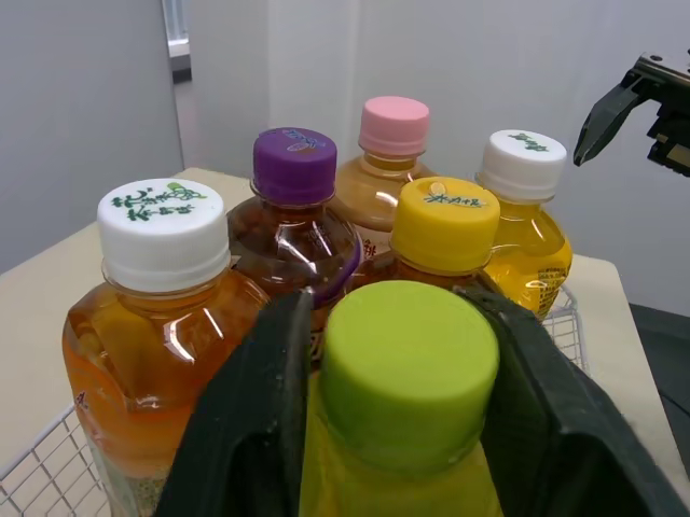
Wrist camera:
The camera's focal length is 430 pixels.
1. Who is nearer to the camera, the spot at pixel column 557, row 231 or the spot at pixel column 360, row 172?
The spot at pixel column 557, row 231, I think.
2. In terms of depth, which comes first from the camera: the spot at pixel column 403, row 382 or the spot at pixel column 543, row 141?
It's the spot at pixel column 403, row 382.
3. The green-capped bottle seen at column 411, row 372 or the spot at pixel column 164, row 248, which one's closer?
The green-capped bottle seen at column 411, row 372 is closer to the camera.
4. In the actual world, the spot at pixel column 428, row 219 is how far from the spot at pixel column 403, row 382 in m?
0.059 meters or so.
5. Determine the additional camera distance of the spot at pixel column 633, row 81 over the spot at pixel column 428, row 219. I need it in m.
Approximately 0.101 meters.
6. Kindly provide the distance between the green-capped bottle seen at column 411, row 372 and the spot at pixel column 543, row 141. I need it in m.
~0.131 meters
